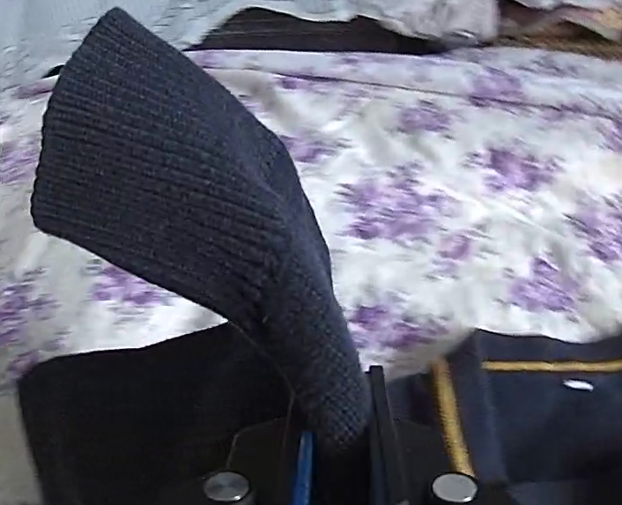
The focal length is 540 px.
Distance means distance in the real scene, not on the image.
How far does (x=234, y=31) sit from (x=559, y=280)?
396mm

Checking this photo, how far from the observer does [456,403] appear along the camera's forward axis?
24.8cm

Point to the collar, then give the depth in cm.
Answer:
[573, 386], 25.9 cm

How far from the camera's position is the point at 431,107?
0.401 metres

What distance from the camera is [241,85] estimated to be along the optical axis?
0.459 m

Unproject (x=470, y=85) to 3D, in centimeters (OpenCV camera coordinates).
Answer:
(12.6, -13.3, 40.1)

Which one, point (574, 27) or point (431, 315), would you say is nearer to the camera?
point (431, 315)

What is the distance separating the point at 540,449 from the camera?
9.30 inches

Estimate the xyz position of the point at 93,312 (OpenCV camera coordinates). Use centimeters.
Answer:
(-13.2, 3.6, 31.0)

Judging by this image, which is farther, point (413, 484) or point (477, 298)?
point (477, 298)

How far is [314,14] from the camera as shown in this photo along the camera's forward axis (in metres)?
0.519

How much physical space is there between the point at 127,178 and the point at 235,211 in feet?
0.070

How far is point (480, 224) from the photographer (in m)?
0.355

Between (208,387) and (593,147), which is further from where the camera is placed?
(593,147)

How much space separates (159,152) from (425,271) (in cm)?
25.9

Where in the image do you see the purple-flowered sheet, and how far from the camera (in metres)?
(609, 201), 0.344 metres

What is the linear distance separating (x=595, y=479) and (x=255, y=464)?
202 mm

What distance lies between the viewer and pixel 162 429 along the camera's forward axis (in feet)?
0.594

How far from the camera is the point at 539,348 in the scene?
0.275 metres
